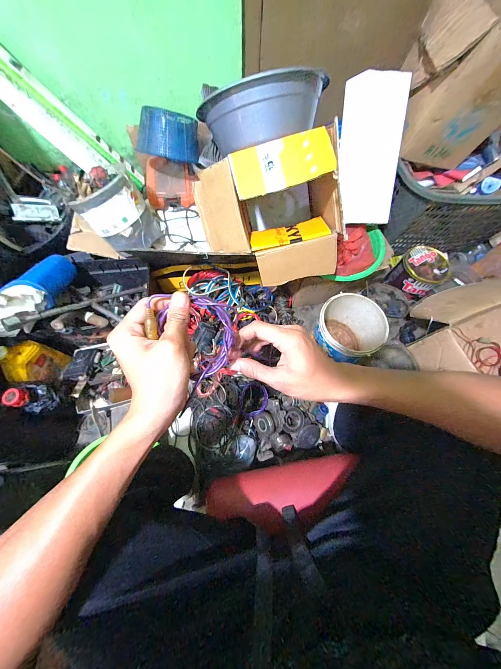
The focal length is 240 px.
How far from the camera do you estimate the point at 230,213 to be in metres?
0.55

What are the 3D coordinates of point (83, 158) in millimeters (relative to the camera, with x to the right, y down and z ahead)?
(-453, -477, 646)

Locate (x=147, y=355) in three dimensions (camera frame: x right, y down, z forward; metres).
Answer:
(-0.091, 0.018, 0.211)

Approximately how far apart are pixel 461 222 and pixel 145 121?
3.341ft

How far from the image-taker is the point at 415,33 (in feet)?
2.04

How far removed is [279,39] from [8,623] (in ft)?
3.62

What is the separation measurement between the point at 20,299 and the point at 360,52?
107.3 cm

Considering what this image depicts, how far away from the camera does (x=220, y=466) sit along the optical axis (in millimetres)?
612

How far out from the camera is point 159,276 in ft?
2.59

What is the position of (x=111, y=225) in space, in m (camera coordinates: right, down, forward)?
(-0.348, -0.273, 0.598)

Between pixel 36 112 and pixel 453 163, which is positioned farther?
pixel 453 163

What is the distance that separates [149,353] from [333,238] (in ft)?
1.62

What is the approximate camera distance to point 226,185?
52.0cm

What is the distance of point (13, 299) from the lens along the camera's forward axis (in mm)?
519

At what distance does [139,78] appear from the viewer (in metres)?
0.67

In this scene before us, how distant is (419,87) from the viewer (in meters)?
0.60

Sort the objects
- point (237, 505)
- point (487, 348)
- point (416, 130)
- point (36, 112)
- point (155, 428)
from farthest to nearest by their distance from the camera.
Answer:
1. point (487, 348)
2. point (416, 130)
3. point (36, 112)
4. point (237, 505)
5. point (155, 428)

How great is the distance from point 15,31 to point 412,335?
1361 mm

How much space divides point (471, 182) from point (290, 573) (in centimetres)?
105.3

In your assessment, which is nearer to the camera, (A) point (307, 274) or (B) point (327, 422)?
(A) point (307, 274)

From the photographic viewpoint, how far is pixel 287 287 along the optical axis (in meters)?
0.80

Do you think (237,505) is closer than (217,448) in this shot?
Yes

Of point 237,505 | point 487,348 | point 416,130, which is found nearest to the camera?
point 237,505
